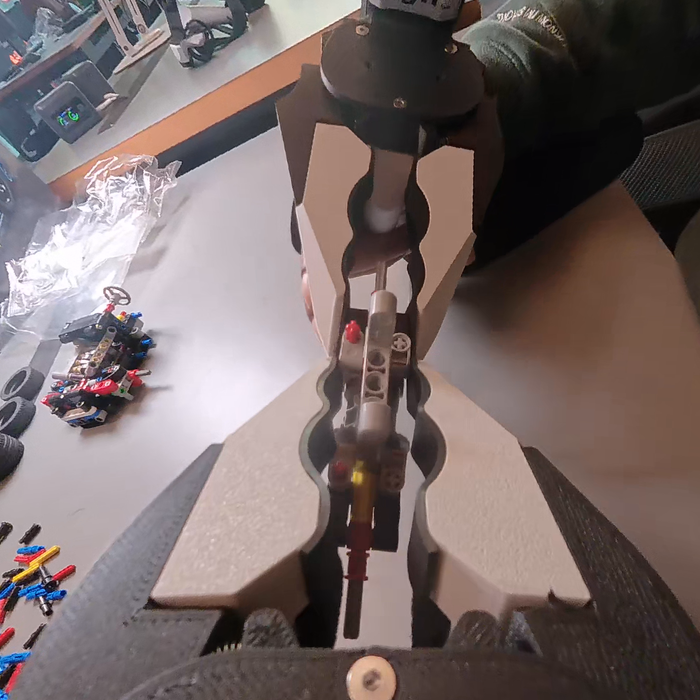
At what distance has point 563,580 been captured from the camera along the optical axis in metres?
0.06

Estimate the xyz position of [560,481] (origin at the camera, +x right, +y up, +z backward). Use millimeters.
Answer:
(44, -28, -80)

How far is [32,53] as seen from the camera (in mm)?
2908

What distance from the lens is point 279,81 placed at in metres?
0.58

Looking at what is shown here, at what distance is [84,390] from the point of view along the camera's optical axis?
1.167ft

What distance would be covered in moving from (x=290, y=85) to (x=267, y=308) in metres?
0.37

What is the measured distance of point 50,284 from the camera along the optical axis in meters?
0.51

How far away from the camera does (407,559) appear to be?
0.19 metres

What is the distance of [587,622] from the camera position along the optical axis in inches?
2.10

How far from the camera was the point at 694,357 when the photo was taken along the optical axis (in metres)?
0.19

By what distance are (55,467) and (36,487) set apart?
0.02 metres

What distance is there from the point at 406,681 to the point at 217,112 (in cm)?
68.4

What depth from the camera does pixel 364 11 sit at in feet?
0.69

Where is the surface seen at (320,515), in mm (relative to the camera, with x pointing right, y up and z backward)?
(-5, -32, -74)

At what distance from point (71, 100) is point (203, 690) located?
3.130 feet

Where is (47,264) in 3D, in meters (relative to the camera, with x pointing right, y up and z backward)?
(-0.351, 0.092, -0.523)
